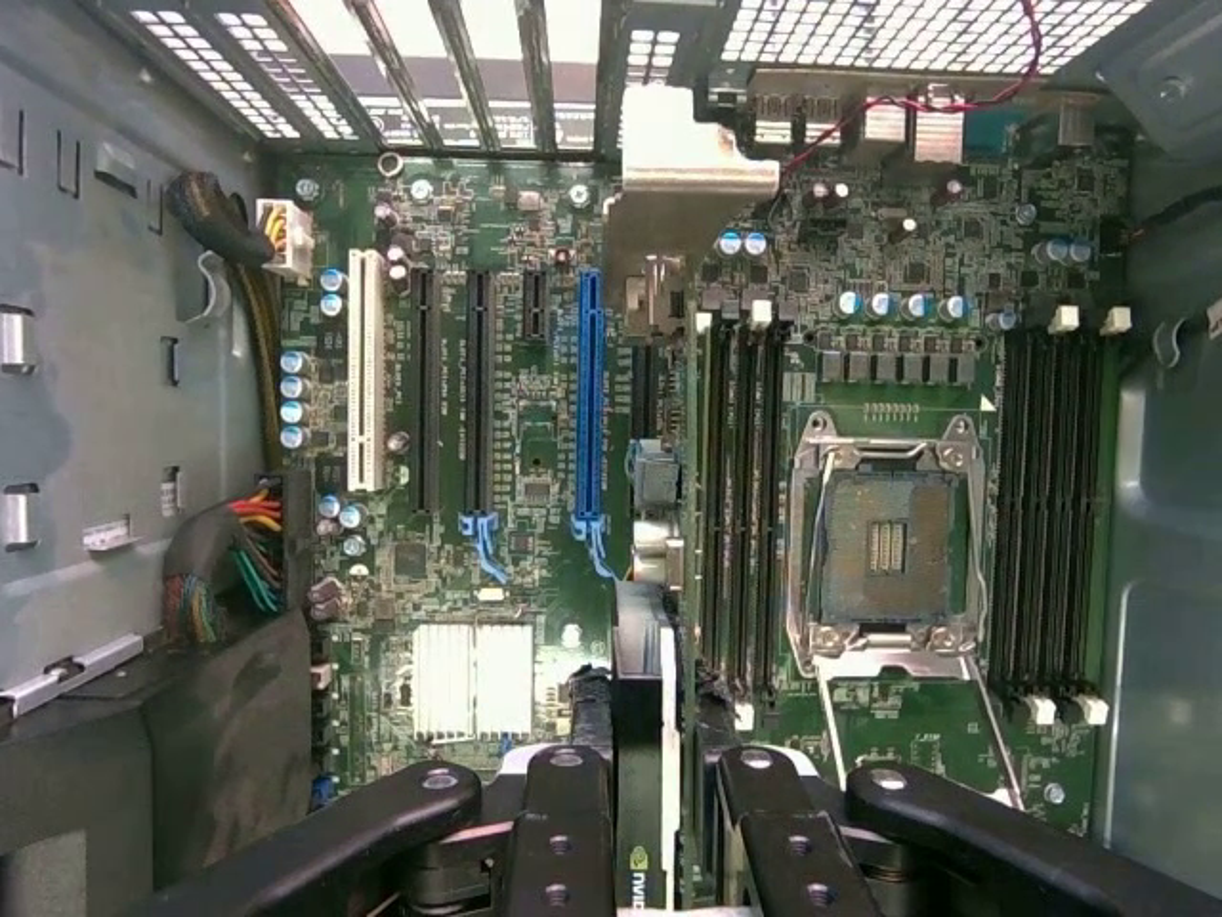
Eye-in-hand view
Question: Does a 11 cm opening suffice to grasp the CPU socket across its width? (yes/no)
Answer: yes

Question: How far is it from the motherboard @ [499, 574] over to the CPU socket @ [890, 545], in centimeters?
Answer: 15.0

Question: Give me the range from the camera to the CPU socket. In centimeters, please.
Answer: 28.9

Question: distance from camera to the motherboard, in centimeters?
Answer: 27.1

